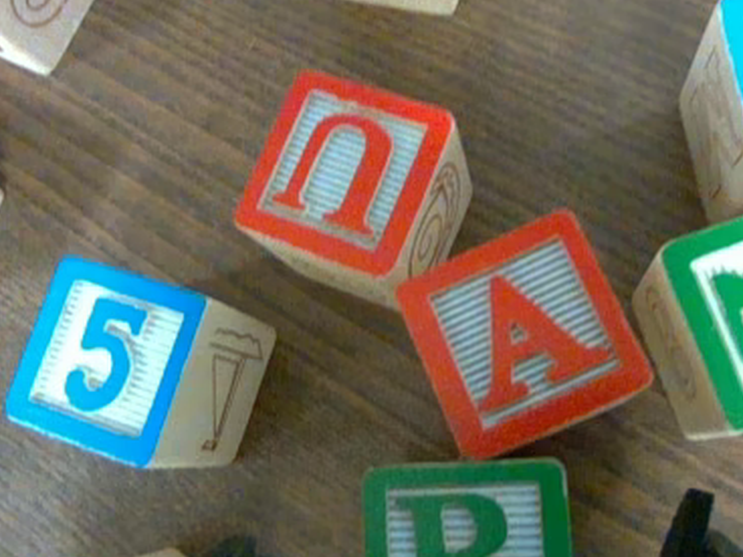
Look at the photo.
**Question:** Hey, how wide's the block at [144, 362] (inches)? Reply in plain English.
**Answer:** The block at [144, 362] is approximately 1.6 inches in width.

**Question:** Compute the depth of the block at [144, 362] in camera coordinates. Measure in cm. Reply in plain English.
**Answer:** The camera sees the block at [144, 362] at a depth of 10.7 centimetres.

